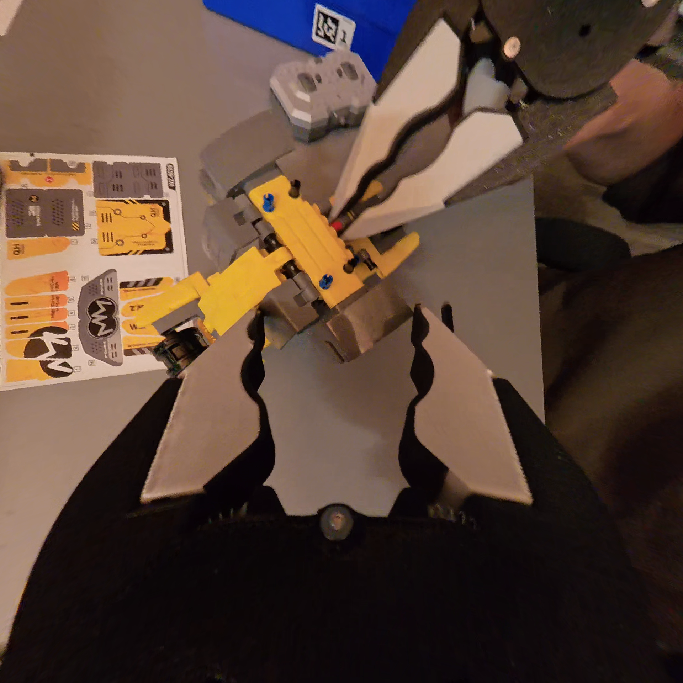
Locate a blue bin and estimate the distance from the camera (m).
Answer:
[281,22], 0.293 m

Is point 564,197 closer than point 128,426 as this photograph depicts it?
No

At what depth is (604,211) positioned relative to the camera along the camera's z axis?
4.885 feet

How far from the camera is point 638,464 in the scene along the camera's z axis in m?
0.255

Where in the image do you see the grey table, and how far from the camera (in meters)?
[111, 92], 0.259 meters

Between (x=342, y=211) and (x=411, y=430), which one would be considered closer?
(x=411, y=430)

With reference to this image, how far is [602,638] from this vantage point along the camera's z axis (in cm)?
4.2

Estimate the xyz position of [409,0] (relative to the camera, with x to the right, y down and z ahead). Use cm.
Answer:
(6.1, -30.2, 25.4)

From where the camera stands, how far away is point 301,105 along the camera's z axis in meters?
0.265

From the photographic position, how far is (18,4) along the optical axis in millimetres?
252

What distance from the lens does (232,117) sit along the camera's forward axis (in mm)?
283

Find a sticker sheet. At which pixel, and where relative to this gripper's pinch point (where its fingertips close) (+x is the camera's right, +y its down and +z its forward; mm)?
(85, 269), offset (-206, -43, 77)

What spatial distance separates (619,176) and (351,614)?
16.39 inches

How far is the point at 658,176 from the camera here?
0.276 meters

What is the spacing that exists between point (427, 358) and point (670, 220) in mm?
404

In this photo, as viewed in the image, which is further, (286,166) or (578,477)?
(286,166)

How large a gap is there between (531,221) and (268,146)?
344 millimetres

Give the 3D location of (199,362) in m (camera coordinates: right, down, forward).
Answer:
(-0.048, 0.007, 0.097)

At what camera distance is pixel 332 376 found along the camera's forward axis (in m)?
0.263

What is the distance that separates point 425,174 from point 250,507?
16.4cm
